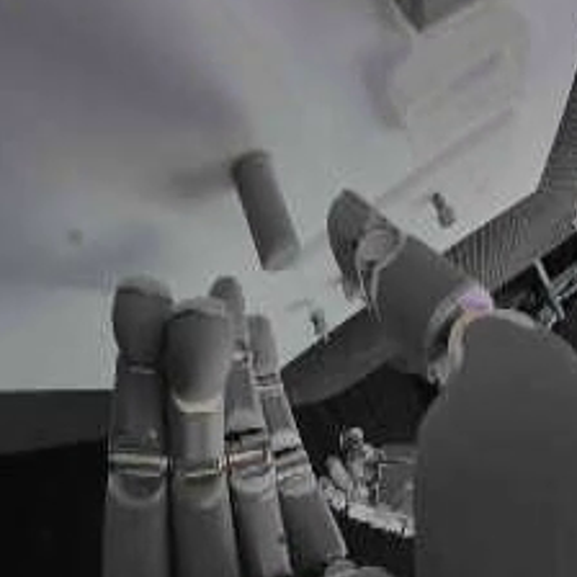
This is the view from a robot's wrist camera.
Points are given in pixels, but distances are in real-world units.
[request] How far does point (539, 57) sit from point (570, 122)? No need to be exact.
[reply] 5 inches.
[request] Can you tell how far point (570, 122) is from the camera? No need to be exact.
[reply] 9 inches.
[request] Which is further off, point (215, 166) or point (495, 238)?
[reply] Point (495, 238).
[request] Quick sanity check: point (50, 385) more than 4 inches out from the camera? (yes/no)
[reply] Yes.
[request] Estimate how far point (331, 312) lies from point (50, 385) in the physical scene. No need to be exact.
[reply] 10 inches.
